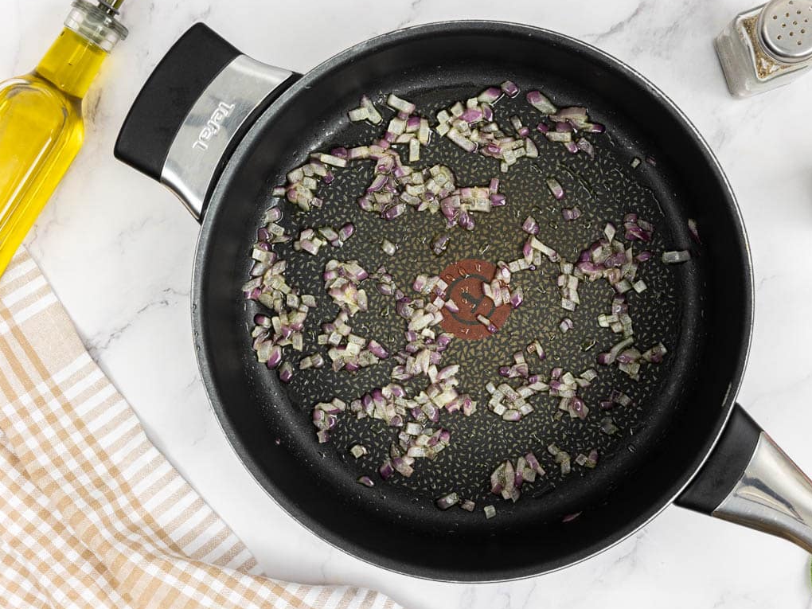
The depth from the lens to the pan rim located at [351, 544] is 45.3cm.
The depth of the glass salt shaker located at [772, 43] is 42.7cm.
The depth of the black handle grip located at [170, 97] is 42.6cm.
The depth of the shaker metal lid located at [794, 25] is 42.9cm.
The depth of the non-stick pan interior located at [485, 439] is 49.8cm.
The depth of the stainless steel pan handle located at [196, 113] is 42.8cm.
